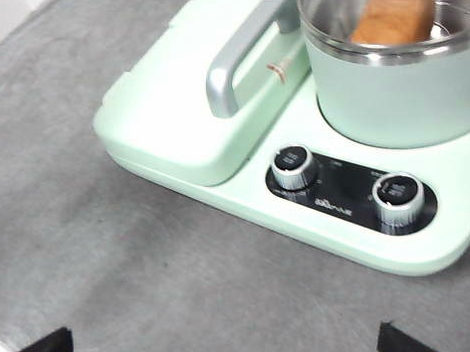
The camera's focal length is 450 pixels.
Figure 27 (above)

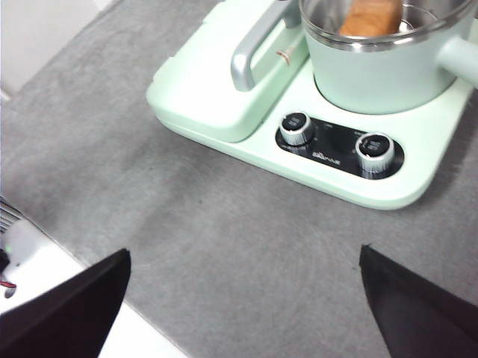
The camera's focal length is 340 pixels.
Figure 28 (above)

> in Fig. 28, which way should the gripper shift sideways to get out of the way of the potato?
left
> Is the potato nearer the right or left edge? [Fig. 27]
right
